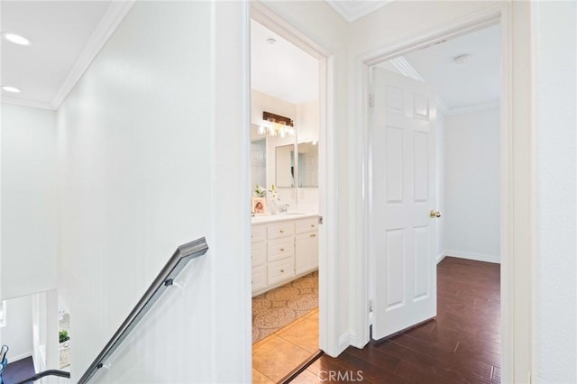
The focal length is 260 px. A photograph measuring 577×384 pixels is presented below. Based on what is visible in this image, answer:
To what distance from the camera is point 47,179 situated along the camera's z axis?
363 centimetres

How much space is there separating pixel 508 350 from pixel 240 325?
1392 millimetres

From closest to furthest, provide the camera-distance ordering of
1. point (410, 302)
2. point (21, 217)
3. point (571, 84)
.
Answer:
point (571, 84), point (410, 302), point (21, 217)

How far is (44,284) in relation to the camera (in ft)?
11.8

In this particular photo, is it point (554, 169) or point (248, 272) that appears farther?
point (248, 272)

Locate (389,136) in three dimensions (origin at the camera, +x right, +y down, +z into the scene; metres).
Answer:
(0.83, -0.45, 2.13)

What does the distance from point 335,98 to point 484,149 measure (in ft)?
12.6

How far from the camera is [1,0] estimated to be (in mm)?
1574

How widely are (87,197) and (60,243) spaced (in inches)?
71.5

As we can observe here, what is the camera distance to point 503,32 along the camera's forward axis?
54.6 inches

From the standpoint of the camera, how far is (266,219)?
3.20 m

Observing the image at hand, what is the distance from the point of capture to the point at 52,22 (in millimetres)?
1813

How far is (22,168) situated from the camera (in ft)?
11.2

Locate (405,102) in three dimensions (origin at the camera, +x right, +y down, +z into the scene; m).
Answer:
(1.00, -0.77, 2.23)

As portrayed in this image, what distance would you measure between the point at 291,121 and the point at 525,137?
327 cm

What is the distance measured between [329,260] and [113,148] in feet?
5.67

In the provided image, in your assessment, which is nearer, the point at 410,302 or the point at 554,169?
the point at 554,169

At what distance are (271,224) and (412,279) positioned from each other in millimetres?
1613

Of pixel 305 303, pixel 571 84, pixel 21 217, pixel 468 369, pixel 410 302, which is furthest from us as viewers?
pixel 21 217

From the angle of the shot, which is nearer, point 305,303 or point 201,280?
point 201,280

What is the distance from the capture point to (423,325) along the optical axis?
234 cm

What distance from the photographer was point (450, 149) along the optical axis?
4723 mm

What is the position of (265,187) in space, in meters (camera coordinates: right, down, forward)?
(-0.36, -0.06, 4.09)
